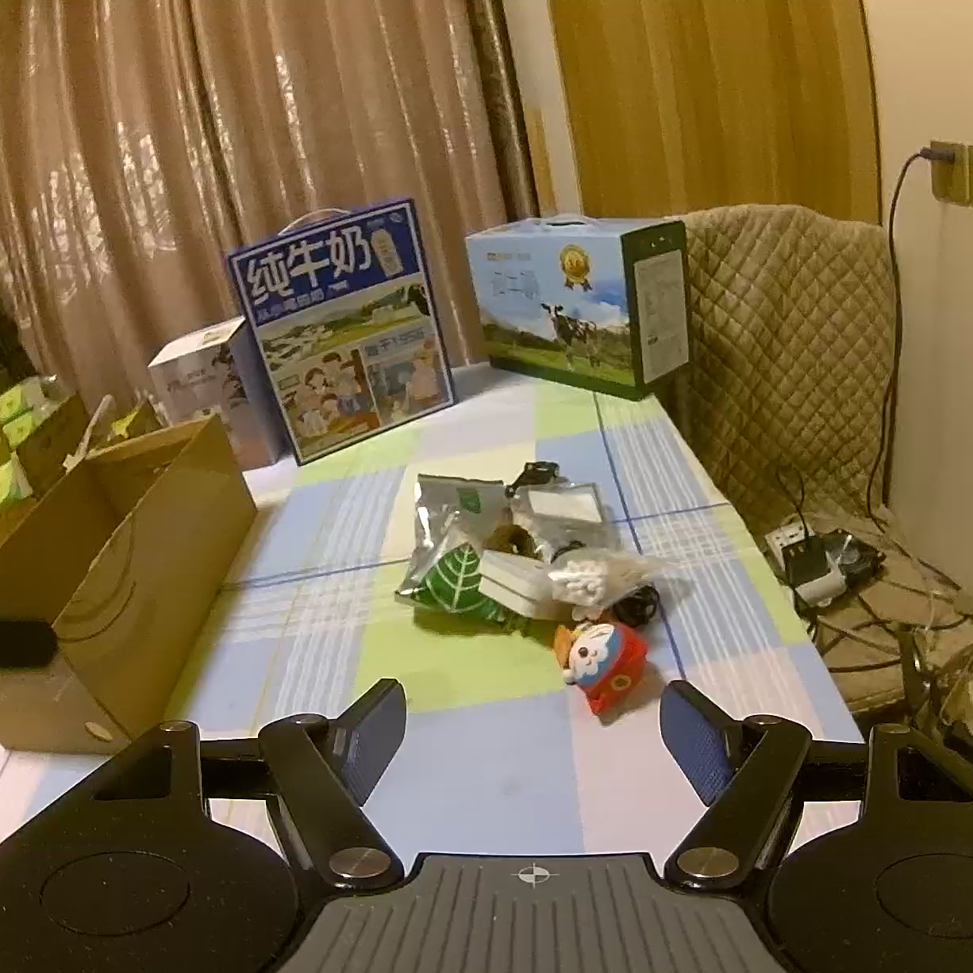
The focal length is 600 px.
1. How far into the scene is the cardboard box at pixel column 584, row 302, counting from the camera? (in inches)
roughly 25.2 inches
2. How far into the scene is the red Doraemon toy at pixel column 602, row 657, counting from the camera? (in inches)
roughly 12.9 inches
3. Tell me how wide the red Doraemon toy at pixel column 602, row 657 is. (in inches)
roughly 1.9 inches
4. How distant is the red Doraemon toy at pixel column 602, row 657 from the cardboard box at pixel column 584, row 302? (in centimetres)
roughly 46.5 centimetres
